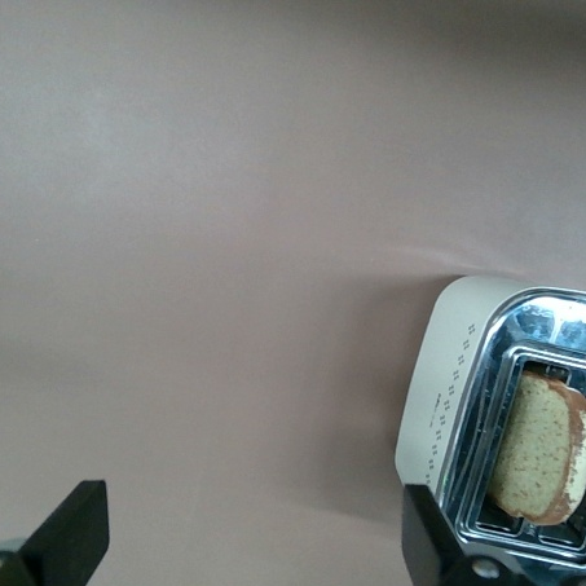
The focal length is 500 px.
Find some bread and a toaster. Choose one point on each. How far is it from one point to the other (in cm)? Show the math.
Bread: pixel (538, 484), depth ≈ 35.5 cm
Toaster: pixel (494, 329), depth ≈ 37.2 cm
Offset across the image ≈ 11.3 cm
Depth offset = 37.2 - 35.5 = 1.7 cm
Distance = sqrt(offset across the image^2 + depth offset^2) = sqrt(11.3^2 + 1.7^2) = 11.4 cm
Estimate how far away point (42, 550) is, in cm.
11.2
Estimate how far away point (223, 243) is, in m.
0.540
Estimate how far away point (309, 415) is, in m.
0.564
